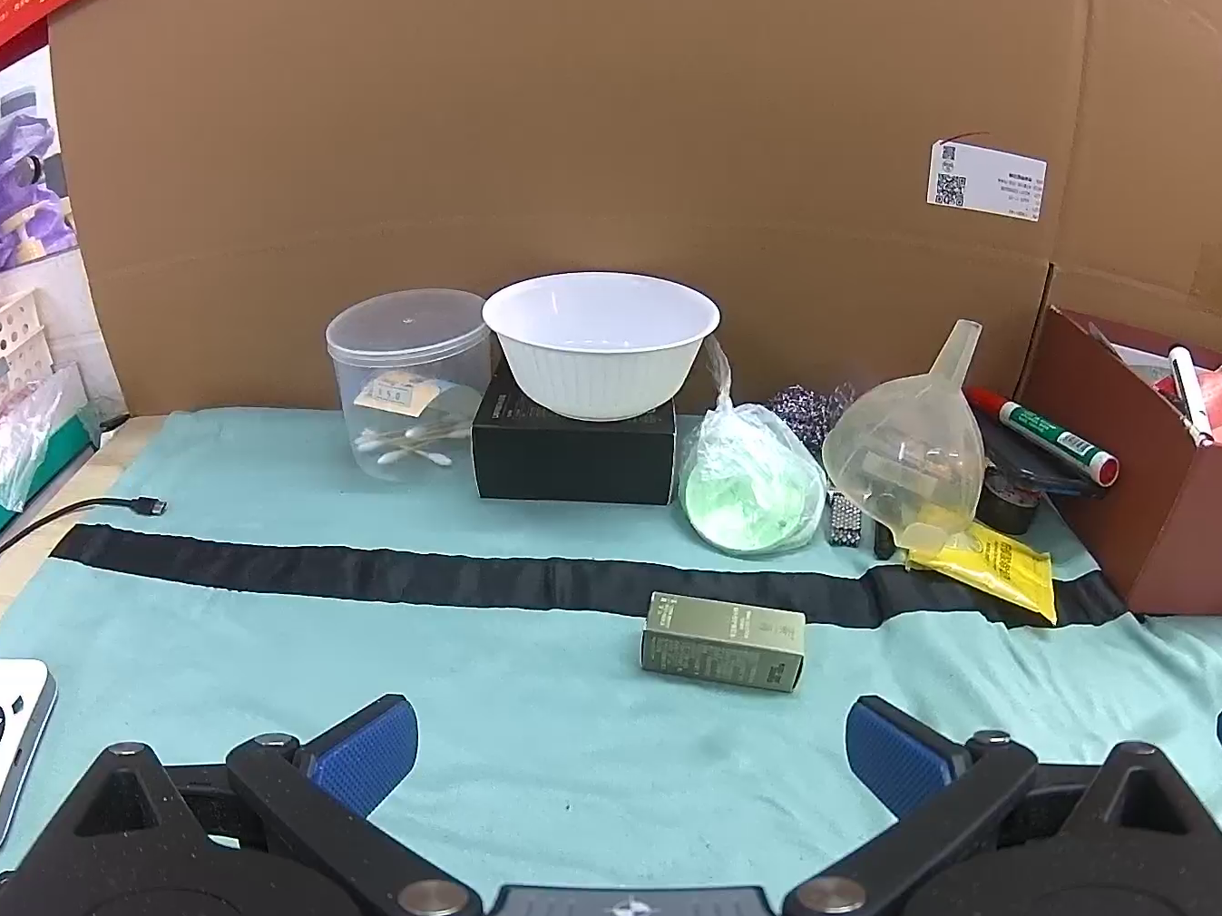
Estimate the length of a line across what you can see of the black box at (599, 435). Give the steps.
Physical span ≈ 10.1 cm
Endpoints: (472, 429), (675, 440)
Span in pixels = sqrt((675 - 472)^2 + (440 - 429)^2) = 203 px
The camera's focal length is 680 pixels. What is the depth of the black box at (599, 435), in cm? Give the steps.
Depth = focal length * physical span / span in pixels = 680 * 10.1 / 203 = 33.8 cm
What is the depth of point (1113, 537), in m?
0.29
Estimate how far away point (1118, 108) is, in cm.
26.8
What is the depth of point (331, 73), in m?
0.29
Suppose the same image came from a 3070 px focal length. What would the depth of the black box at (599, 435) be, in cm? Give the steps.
Depth = focal length * physical span / span in pixels = 3070 * 10.1 / 203 = 152.7 cm
